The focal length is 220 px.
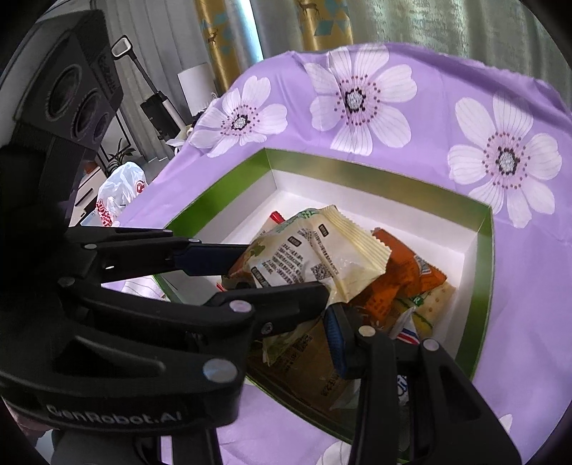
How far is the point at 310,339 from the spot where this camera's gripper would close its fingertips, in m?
0.041

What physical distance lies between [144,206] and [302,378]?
411 millimetres

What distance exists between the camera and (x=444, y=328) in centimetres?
13.8

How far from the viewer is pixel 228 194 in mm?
249

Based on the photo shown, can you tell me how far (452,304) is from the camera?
14.6 centimetres

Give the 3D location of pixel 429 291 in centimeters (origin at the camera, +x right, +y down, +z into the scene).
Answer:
(11.7, 4.8, 15.0)

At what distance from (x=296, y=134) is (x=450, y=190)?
14.48 inches

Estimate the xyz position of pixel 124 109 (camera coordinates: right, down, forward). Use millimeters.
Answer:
(-1634, -1247, 1473)

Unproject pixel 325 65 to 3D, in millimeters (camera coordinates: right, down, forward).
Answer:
(71, -313, 316)

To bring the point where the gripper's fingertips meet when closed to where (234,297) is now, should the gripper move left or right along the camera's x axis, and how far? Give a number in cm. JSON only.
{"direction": "left", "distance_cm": 1.8}

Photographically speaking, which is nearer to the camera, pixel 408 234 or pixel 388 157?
pixel 408 234

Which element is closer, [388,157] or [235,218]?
[235,218]

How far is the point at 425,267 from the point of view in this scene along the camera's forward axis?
13.1cm

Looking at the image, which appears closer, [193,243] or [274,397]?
[274,397]

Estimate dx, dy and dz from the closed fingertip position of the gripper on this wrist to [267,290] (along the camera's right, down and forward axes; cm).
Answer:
(-0.8, -1.6, -5.2)

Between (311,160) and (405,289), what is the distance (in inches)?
6.64

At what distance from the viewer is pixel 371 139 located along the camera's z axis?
14.32 inches

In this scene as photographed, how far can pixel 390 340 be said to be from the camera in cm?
6.7

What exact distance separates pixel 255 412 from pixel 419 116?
449 millimetres

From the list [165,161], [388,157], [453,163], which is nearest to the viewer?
[453,163]

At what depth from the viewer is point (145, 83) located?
3.733 feet

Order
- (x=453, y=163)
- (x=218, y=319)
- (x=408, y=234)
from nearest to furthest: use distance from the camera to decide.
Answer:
1. (x=218, y=319)
2. (x=408, y=234)
3. (x=453, y=163)

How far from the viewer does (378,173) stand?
0.192 metres

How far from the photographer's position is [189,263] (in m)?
0.111

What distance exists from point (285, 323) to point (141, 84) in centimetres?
202.4

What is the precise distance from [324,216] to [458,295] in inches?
6.09

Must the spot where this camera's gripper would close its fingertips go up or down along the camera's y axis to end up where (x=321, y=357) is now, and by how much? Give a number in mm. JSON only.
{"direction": "down", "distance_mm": 45}
